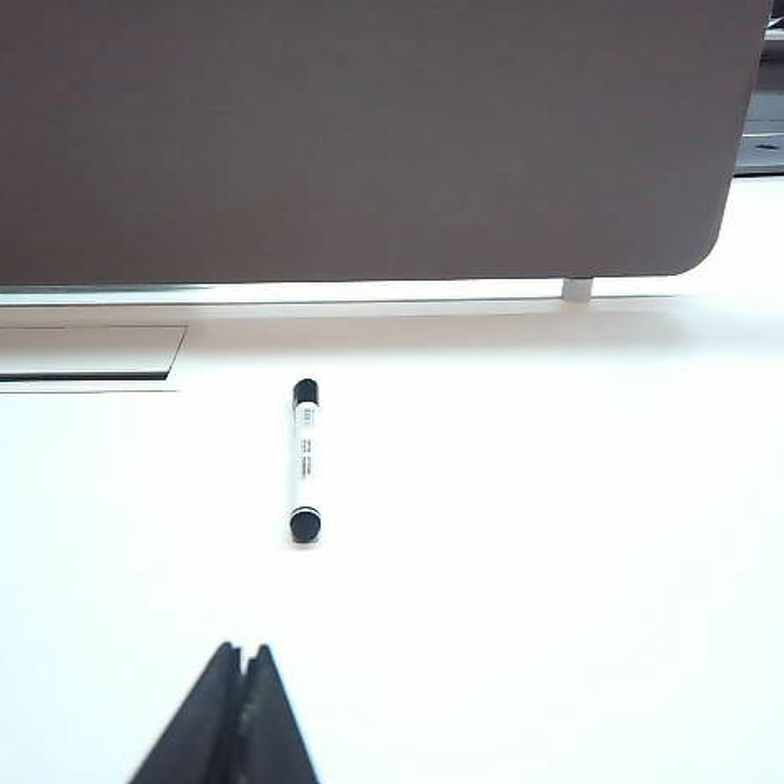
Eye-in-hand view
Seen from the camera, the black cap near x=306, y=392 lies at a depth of 464 mm.
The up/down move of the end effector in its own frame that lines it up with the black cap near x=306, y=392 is 166 mm down.
